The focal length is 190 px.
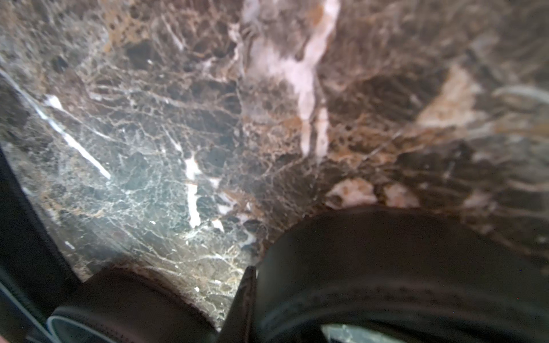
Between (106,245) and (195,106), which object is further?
(106,245)

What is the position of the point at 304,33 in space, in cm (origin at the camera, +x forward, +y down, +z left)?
(4.9, -3.2, -0.9)

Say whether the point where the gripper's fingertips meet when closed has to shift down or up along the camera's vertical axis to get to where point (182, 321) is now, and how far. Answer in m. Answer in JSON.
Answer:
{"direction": "down", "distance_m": 0.045}

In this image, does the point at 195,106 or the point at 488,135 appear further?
the point at 195,106

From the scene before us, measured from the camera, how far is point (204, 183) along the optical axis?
8.1 centimetres

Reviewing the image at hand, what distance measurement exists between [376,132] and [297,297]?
47 mm

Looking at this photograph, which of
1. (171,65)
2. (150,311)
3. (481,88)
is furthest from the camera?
(150,311)

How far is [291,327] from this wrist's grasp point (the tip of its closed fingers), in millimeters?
45

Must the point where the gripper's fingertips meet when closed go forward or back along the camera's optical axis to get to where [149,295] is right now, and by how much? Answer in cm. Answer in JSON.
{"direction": "forward", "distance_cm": 3.4}

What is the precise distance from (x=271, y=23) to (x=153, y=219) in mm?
102

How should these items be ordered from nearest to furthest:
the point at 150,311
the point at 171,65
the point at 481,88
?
the point at 481,88
the point at 171,65
the point at 150,311

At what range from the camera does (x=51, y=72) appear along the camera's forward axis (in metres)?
0.081

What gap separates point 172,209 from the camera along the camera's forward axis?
0.310 ft

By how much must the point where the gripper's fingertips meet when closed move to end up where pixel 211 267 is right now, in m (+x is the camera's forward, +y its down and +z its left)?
(0.010, 0.001, 0.032)

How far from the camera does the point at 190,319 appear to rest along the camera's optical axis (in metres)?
0.132

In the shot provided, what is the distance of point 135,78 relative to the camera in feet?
0.230

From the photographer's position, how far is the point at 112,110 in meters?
0.080

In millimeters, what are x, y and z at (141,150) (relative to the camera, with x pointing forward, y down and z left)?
(84, -7, 56)

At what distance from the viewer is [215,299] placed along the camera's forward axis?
4.65 inches

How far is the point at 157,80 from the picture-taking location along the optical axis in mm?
68

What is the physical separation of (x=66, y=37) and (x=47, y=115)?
0.148ft

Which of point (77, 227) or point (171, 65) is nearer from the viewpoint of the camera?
point (171, 65)

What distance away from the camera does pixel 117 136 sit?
0.280 feet

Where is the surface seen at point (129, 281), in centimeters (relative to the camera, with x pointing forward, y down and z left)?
(13.3, 7.4, 9.7)
